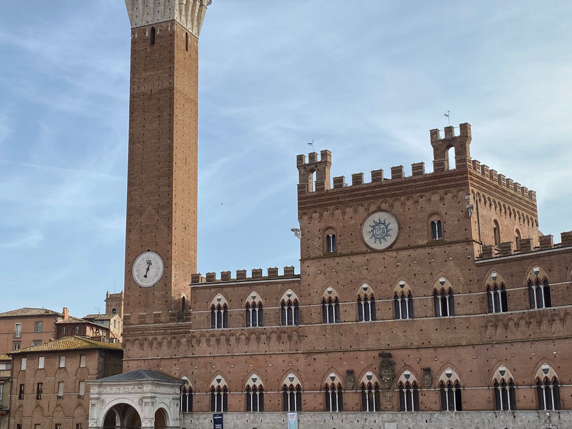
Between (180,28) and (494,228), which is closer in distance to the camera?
(494,228)

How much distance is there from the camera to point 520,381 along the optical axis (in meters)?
47.1

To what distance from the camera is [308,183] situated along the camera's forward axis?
57027 mm

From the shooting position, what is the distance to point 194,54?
66.7 meters

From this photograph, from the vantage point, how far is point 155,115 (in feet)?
206

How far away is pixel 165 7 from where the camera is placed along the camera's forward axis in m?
64.5

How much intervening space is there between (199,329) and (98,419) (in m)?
8.89

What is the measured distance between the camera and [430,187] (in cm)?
5205

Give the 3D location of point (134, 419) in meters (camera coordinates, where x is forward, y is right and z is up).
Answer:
(56.95, -10.27, -13.77)

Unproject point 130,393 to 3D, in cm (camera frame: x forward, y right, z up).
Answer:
(5488, -1015, -1162)

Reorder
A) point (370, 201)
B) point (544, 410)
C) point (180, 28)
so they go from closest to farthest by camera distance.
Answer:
point (544, 410) < point (370, 201) < point (180, 28)

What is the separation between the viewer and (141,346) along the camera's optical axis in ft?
194

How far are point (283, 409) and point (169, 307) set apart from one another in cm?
1112

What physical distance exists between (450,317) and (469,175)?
28.0ft

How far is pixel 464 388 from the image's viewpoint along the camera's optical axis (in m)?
48.7

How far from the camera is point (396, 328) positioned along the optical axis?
169ft

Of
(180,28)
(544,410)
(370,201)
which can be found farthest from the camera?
(180,28)

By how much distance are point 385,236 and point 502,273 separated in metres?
7.83

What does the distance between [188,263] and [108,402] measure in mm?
11674

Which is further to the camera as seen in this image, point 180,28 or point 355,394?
point 180,28

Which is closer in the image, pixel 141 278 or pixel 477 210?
pixel 477 210

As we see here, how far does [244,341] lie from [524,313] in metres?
18.3

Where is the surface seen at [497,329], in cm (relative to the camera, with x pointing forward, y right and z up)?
(4832, 1180, -643)
